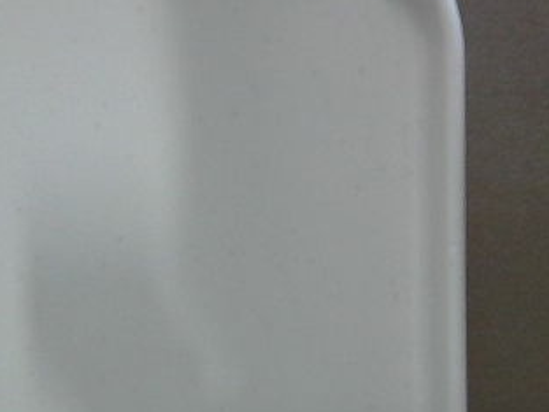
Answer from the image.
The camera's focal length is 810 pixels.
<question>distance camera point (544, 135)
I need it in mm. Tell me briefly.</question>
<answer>Roughly 145 millimeters from the viewpoint.</answer>
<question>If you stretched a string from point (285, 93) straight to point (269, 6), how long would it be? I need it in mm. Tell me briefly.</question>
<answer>Estimated: 16 millimeters.</answer>
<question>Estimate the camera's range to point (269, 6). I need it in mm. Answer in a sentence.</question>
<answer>I'd say 149 millimeters.</answer>
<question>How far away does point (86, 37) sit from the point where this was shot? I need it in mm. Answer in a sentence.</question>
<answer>The camera is 154 millimeters from point (86, 37).</answer>
